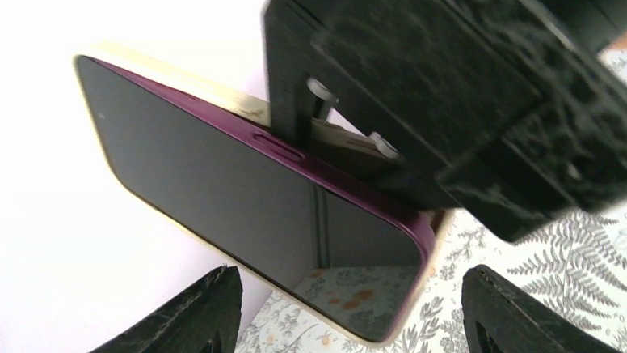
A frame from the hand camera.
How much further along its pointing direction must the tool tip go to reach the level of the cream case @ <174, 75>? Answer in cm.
4.3 centimetres
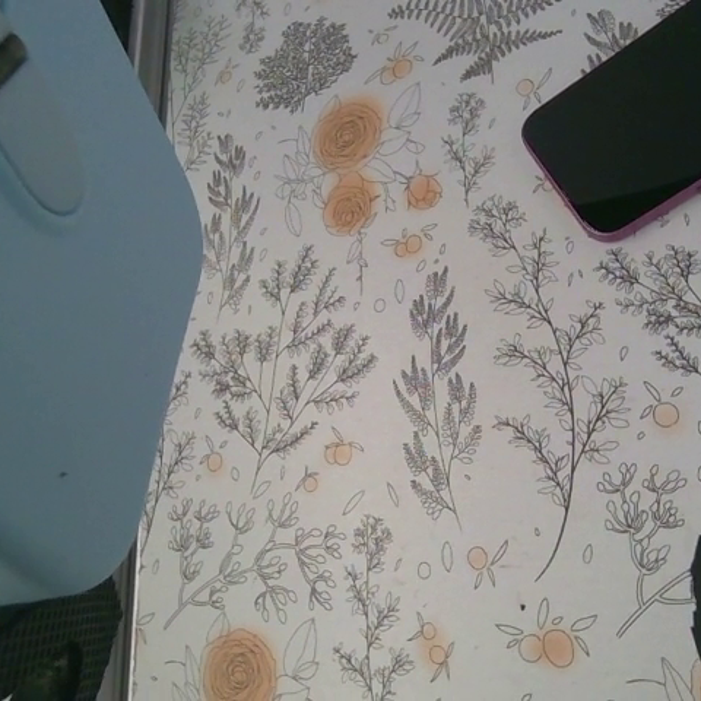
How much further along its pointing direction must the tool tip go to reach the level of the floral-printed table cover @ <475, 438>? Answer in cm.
14.6 centimetres
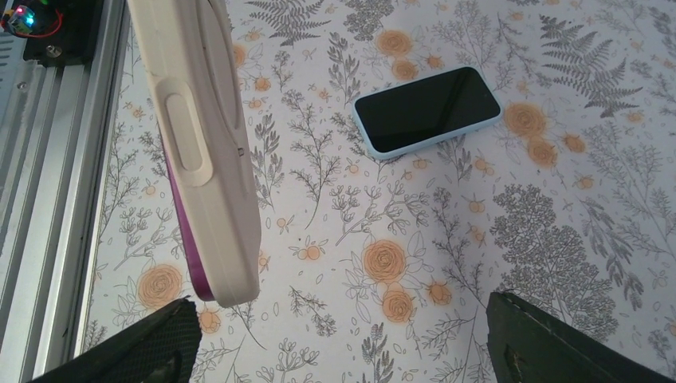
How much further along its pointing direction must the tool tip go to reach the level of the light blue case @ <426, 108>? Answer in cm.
29.4 centimetres
